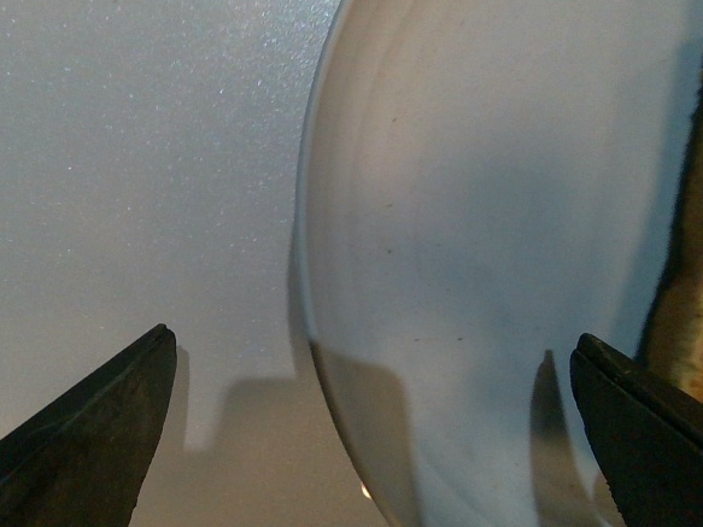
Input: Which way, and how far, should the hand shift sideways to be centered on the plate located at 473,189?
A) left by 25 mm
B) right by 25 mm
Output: B
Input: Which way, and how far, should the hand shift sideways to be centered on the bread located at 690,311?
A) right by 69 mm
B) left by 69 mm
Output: A
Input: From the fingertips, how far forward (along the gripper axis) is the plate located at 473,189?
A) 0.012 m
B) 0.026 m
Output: B
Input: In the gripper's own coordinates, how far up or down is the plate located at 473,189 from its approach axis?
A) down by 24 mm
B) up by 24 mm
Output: B
